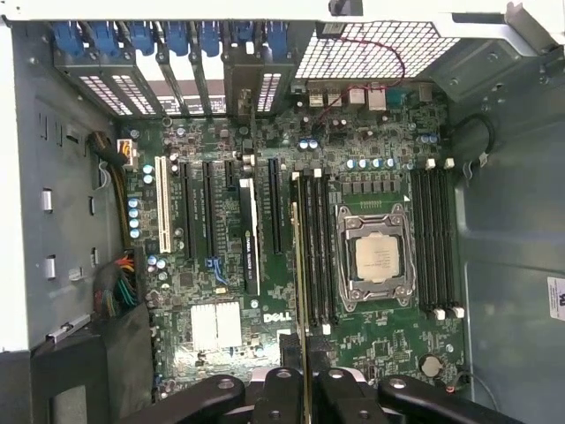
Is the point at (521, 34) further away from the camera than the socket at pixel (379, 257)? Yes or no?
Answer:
no
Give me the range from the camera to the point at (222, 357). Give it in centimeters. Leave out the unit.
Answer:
32.5
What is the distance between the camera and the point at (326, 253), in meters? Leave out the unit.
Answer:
0.337
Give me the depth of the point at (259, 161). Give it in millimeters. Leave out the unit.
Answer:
334
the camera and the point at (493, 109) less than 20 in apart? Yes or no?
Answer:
yes
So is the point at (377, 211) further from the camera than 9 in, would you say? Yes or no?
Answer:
yes
